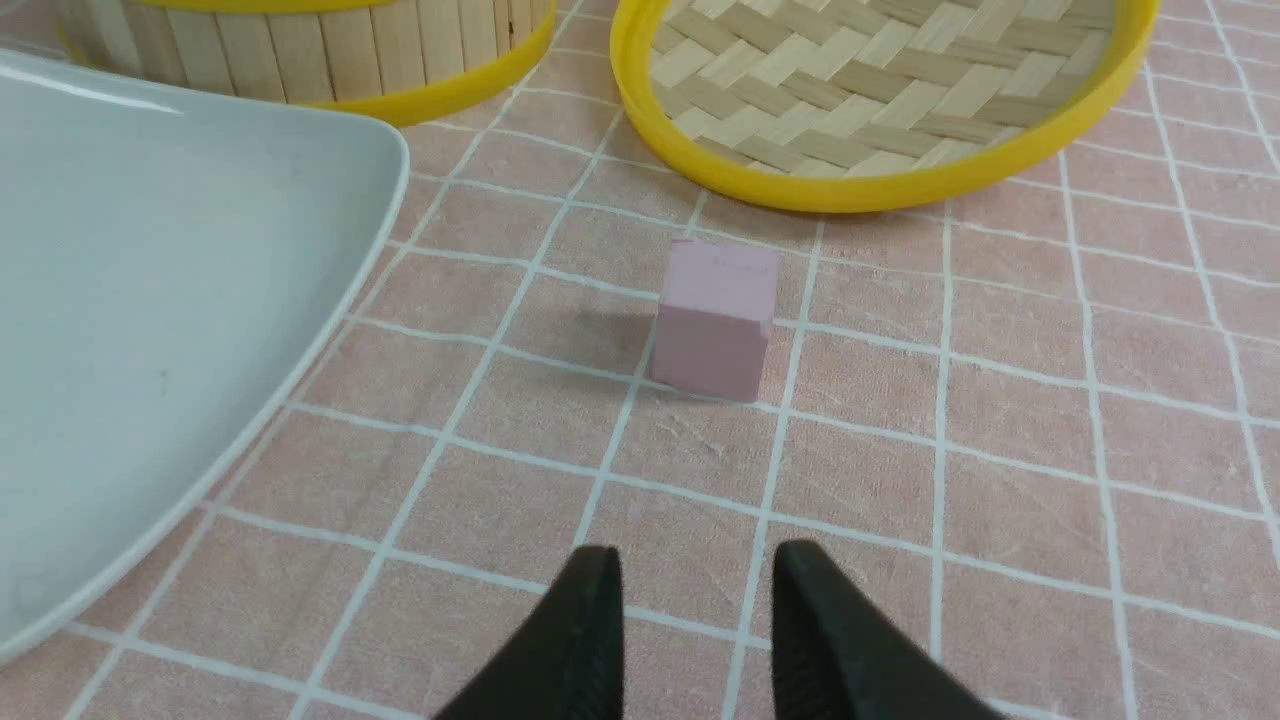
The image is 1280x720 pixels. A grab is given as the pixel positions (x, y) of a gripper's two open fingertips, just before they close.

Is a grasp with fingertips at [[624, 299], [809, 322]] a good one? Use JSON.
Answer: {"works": true}

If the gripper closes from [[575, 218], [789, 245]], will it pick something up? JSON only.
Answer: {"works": false, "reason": "misses"}

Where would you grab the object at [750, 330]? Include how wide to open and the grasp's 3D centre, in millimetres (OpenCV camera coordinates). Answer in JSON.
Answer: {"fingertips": [[625, 329], [798, 352]], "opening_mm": 56, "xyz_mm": [17, -11, 290]}

